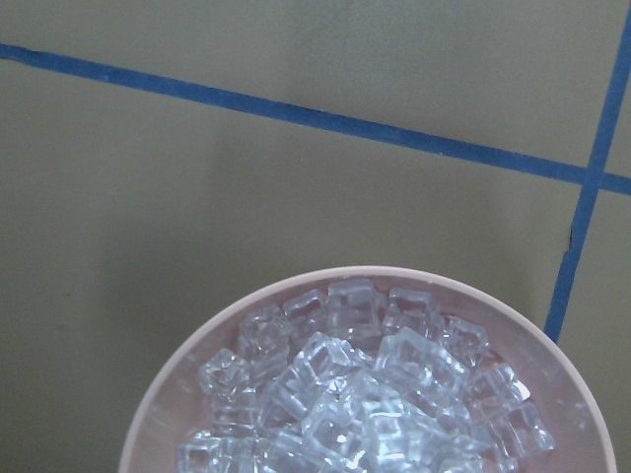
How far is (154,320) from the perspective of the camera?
277 mm

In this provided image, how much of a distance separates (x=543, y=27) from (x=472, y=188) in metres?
0.10

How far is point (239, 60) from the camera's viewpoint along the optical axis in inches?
10.42

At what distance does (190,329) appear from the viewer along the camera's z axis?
27.7cm

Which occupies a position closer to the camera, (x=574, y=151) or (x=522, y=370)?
(x=522, y=370)

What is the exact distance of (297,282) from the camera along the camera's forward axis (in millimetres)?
175

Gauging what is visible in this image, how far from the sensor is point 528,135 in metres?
0.27

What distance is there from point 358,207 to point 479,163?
75 mm

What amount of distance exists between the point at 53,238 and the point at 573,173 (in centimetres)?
31.1

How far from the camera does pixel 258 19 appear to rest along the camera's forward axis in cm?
26.3

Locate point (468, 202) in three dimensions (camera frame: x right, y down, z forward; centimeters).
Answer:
(9.0, -1.9, 26.9)

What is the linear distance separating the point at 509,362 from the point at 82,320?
0.800ft

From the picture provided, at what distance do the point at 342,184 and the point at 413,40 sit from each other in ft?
0.30

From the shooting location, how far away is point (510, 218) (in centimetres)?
26.9

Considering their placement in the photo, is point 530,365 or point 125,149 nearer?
point 530,365

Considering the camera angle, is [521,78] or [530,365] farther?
[521,78]

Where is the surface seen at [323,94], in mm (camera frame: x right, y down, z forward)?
(4, -82, 265)

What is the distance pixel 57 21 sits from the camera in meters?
0.26

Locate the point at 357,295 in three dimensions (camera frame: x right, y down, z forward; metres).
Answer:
(0.020, 0.030, 0.225)

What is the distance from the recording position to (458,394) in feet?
0.73

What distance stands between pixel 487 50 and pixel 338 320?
0.578 feet
